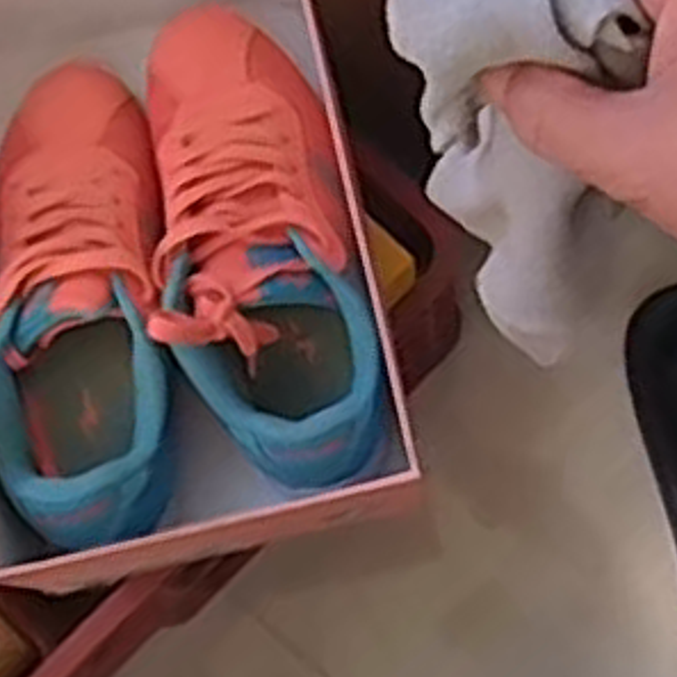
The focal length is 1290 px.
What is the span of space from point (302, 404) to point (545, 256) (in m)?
0.23

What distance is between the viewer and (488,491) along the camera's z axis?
1.23 m

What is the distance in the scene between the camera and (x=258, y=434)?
0.56m

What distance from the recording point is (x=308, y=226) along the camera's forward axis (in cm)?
56.0

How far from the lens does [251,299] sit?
0.55 meters

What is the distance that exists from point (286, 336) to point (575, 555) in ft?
2.36

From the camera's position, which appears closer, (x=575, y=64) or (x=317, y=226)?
(x=575, y=64)

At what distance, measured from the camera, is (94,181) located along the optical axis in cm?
60.7

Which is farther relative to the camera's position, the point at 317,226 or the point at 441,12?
the point at 317,226

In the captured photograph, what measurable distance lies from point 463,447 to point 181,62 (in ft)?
2.24

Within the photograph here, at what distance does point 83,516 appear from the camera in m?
0.55

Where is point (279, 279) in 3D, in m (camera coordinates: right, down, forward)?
(-0.025, -0.025, 0.561)

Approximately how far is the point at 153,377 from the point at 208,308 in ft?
0.15

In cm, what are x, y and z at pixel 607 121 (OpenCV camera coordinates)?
(7.0, -5.6, 33.2)

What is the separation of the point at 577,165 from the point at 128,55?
1.261ft

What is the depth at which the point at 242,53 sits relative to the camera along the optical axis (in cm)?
61.3

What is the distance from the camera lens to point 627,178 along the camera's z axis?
32.9 cm

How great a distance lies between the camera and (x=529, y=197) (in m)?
0.39

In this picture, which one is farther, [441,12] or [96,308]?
[96,308]

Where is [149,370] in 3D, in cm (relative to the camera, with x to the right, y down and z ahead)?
(-8.1, 1.4, 56.6)

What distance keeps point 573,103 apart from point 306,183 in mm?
256
